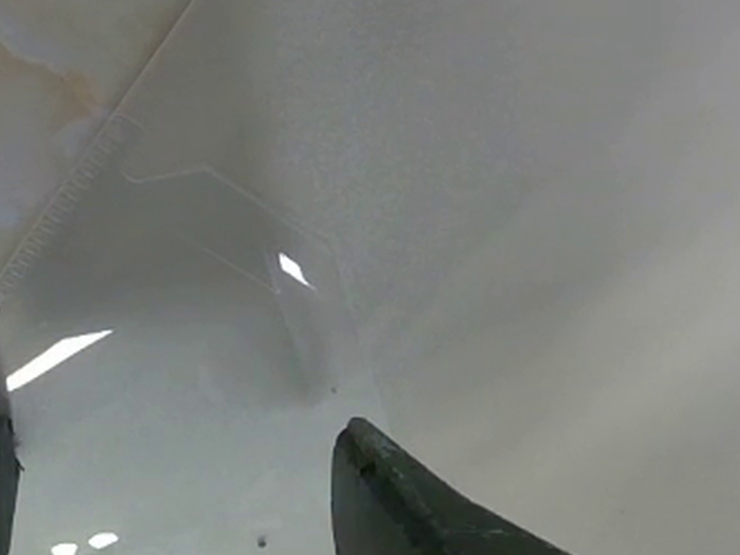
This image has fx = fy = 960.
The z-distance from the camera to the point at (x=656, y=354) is 18.2 centimetres.
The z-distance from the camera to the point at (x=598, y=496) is 19.7 centimetres.
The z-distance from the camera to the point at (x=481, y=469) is 18.3 centimetres.
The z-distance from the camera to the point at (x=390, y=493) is 11.1 centimetres.
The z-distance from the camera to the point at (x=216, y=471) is 16.1 centimetres.
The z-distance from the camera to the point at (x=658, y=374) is 18.5 centimetres.
